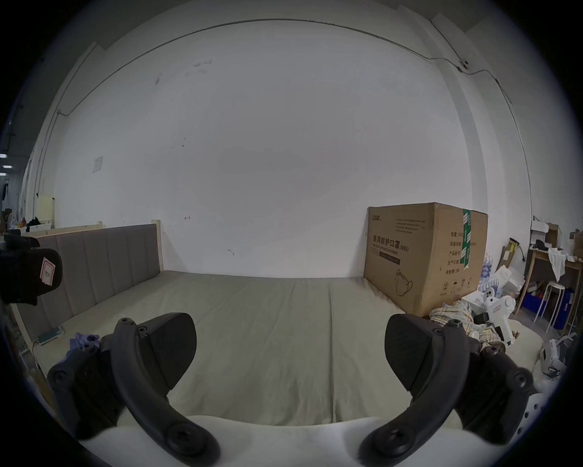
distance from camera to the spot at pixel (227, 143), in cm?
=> 102.4 cm
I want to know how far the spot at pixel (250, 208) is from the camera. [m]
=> 1.078 m
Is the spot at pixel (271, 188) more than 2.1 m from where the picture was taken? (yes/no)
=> No
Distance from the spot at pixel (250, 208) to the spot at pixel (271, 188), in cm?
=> 18.8 cm
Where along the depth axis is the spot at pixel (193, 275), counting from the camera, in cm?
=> 104.6 cm
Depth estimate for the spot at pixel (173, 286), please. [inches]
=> 32.4 in
